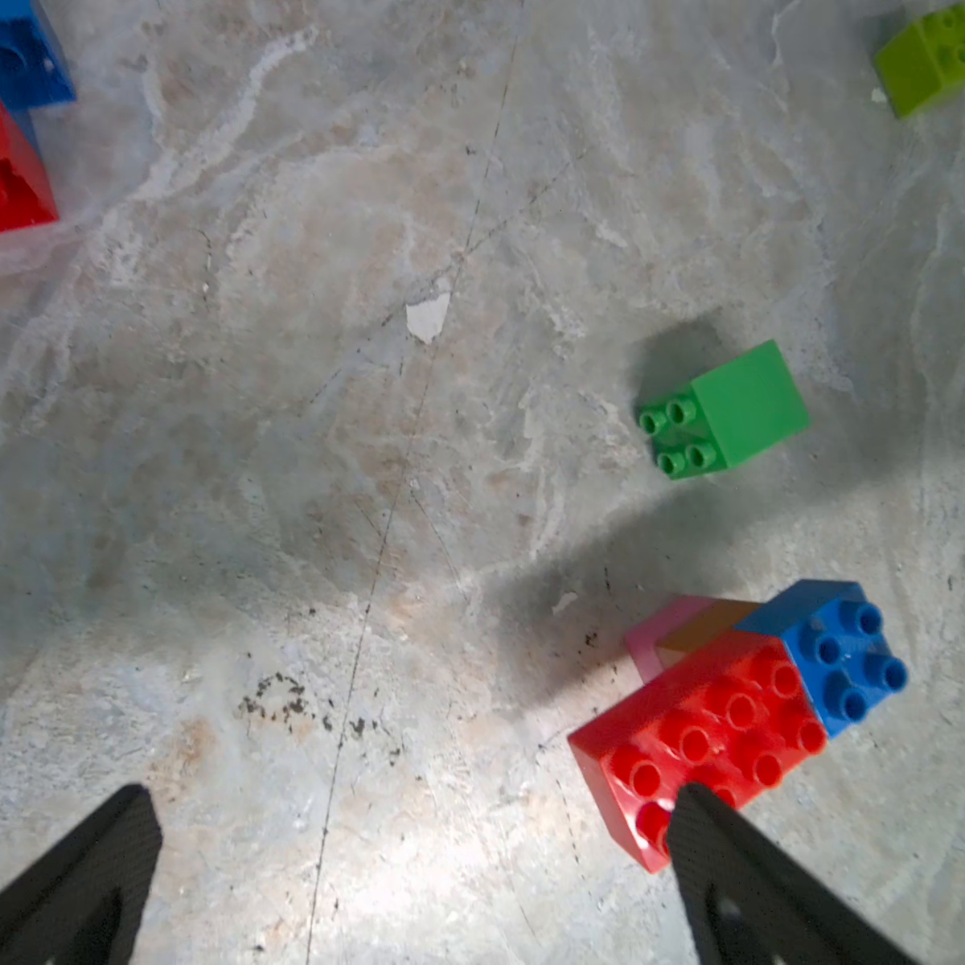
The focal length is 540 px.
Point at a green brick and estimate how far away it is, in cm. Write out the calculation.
Location: (736, 410)
Edges: (702, 375), (746, 460)
Size in pixels = sqrt((746 - 702)^2 + (460 - 375)^2) = 96 px
Real size ≈ 3.2 cm
Distance from the camera = focal length * real size / size in pixels = 540 * 3.2 / 96 = 18.0 cm
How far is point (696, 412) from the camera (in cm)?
19.1
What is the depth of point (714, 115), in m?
0.239
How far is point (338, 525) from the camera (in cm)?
19.3
